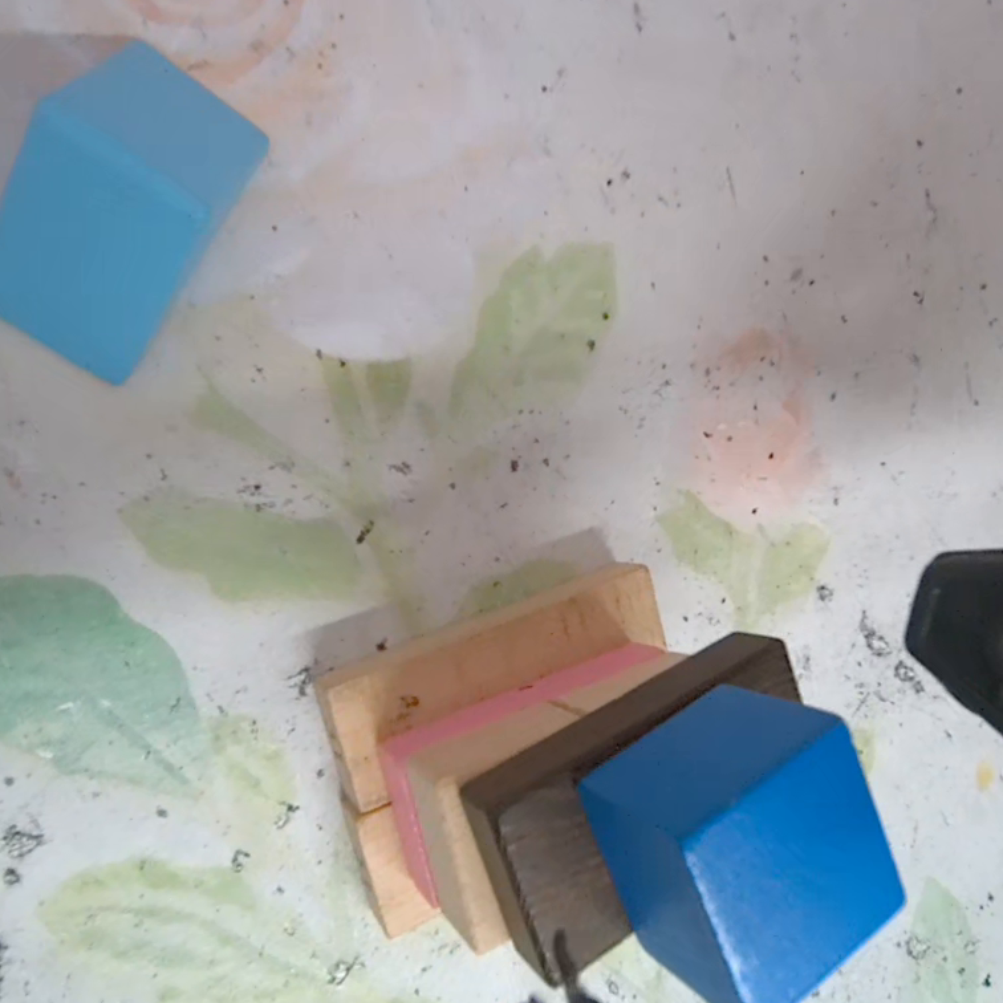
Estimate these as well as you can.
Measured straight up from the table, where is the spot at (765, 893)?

Its height is 3.7 in.

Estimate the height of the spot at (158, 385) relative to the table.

It's 0.0 in up.

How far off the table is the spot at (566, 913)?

Its height is 2.5 in.

